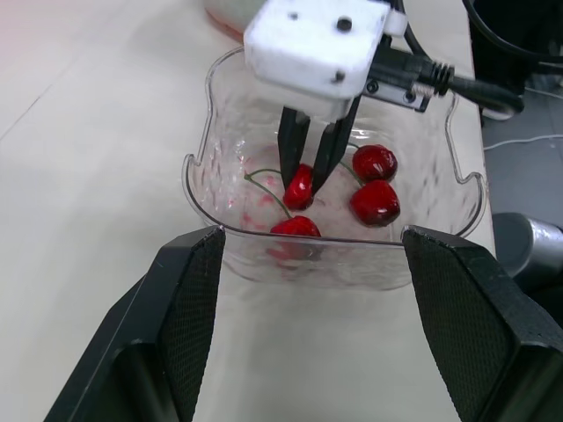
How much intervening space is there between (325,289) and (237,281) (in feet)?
0.175

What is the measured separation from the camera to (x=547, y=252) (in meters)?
0.342

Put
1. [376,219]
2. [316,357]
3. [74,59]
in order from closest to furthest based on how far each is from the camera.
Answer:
[316,357] < [376,219] < [74,59]

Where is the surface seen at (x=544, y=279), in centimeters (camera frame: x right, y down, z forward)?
(25.6, 6.5, 33.3)

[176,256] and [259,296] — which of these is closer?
[176,256]

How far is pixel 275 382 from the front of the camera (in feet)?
0.590

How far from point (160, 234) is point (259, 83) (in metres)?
0.134

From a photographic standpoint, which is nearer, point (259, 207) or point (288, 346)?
point (288, 346)

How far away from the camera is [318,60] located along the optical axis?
0.366 ft

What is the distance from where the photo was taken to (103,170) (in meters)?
0.255

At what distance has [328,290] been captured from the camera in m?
0.209

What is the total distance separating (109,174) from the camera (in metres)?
0.253

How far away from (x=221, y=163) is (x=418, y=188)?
0.480ft

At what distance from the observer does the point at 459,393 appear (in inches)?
2.74

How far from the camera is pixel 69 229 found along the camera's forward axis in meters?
0.227

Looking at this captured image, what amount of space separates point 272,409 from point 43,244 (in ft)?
0.572

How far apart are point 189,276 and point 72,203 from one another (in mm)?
213

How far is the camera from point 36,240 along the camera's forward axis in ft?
0.729

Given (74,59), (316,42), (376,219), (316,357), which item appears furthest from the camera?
(74,59)

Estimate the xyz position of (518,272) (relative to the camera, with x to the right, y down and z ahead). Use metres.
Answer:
(0.238, 0.061, 0.345)

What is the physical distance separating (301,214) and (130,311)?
0.183 m

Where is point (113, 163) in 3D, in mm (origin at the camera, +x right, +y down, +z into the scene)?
(-127, -37, 259)

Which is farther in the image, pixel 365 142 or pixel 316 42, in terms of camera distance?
pixel 365 142
